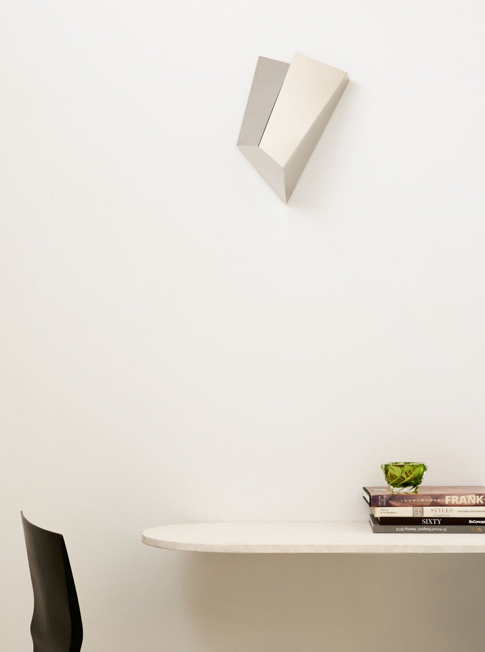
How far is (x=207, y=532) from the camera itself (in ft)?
4.15

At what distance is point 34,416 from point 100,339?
29 cm

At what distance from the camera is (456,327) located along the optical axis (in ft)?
4.87

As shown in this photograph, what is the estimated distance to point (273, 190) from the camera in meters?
1.53

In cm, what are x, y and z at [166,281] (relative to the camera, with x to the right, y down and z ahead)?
(-22, -13, 153)

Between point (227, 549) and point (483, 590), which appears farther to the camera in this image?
point (483, 590)

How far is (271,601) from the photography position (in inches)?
57.7

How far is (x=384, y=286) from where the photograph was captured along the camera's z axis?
1.50 metres

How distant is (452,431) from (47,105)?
151 cm

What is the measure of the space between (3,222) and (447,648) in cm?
175

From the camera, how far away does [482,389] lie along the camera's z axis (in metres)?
1.47

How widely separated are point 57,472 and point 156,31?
4.34 feet

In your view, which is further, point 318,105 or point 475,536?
point 318,105

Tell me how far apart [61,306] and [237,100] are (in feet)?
2.60

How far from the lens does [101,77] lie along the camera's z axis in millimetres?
1563

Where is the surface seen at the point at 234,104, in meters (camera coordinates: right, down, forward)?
(-0.02, -0.65, 1.54)

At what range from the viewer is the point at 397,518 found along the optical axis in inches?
48.7

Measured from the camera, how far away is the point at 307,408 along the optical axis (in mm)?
1486

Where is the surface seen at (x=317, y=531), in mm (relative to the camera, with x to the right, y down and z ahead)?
(185, 507, 1289)

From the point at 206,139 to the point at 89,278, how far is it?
53 centimetres

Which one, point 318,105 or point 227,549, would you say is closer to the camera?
point 227,549
